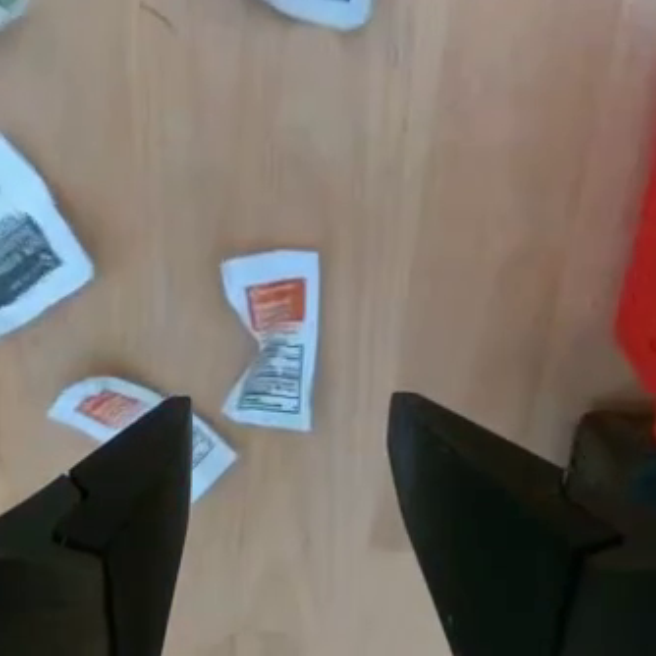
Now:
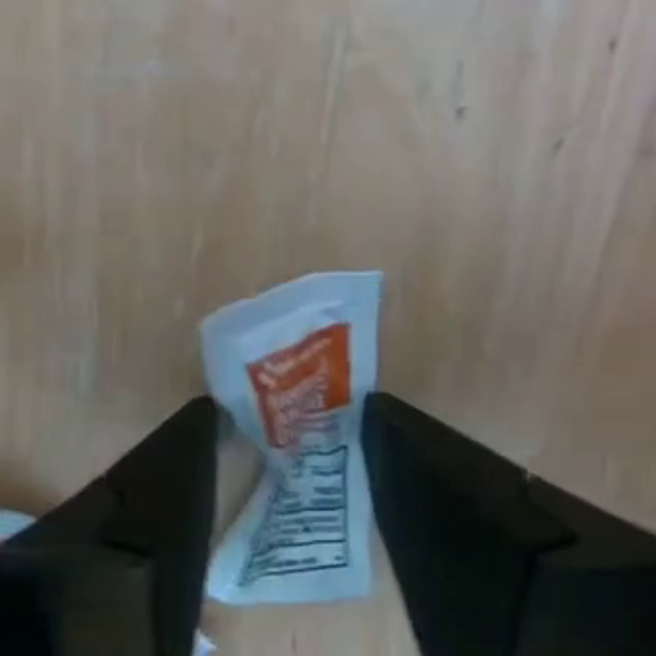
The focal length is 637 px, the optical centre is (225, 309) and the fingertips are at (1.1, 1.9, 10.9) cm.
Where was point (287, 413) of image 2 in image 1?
[263, 313]
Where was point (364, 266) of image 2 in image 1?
[307, 246]
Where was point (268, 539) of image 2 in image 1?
[254, 387]
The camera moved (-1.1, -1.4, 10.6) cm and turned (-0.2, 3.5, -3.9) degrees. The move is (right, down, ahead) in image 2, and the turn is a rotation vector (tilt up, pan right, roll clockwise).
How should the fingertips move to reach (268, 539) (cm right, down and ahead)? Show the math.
Same point in image 1: (254, 387)
Lens distortion: small
Corrected for the turn = (254, 387) rotated by (0.2, -3.5, 3.9) degrees = (210, 385)
Parallax in y = 385 - 539 = -154 px
Pixels from centre = 385 - 309 = 76 px
Depth = (focal length * move down - pixels from centre * move ahead) / parallax = (637 * (-1.4) - 76 * 10.6) / (-154) = (-891.8 - 805.6) / (-154) = -1697.4 / (-154) = 11.0 cm
Right of the camera = (x - centre x) * depth / focal length = (268 - 225) * 11.0 / 637 = 0.7 cm
Down from the camera = (y - centre y) * depth / focal length = (539 - 309) * 11.0 / 637 = 4.0 cm
From the fingertips = (right, down, depth) - fingertips = (0.7, 4.0, 11.0) - (1.1, 1.9, 10.9) = (-0.4, 2.1, 0.1) cm
Between the fingers? no
